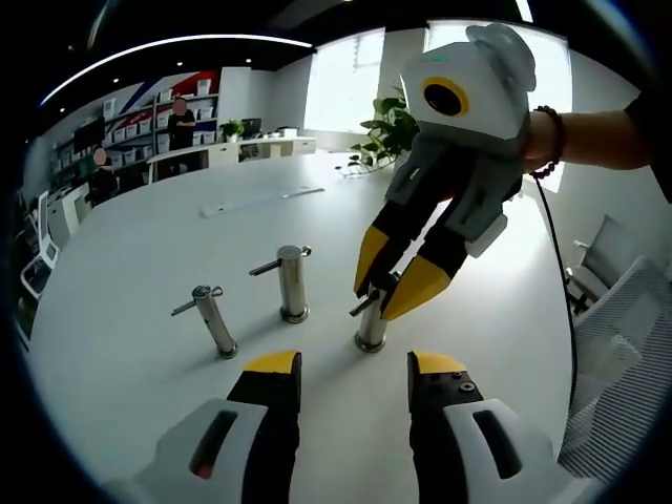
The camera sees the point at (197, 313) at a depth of 17 centimeters.
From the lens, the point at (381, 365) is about 15 centimeters away.
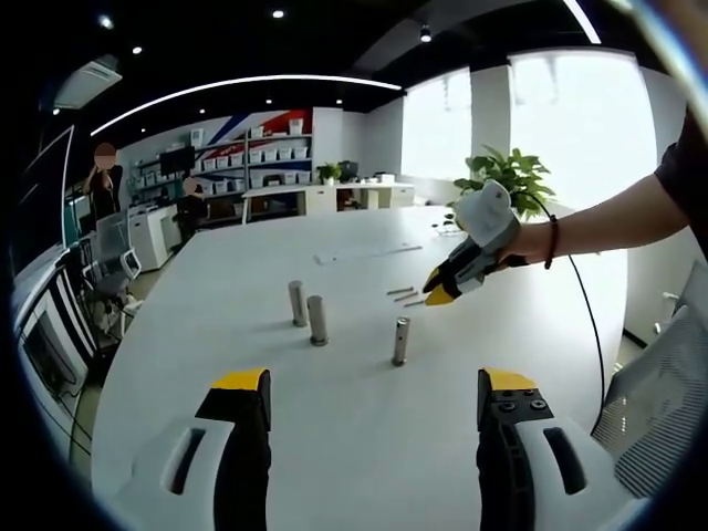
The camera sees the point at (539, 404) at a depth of 6 centimeters.
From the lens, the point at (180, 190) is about 260 centimeters away.
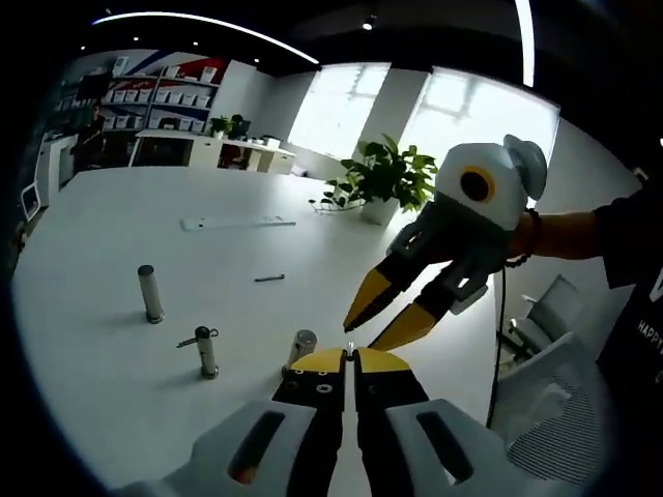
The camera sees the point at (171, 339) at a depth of 16 centimeters.
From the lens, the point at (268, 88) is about 408 centimeters away.
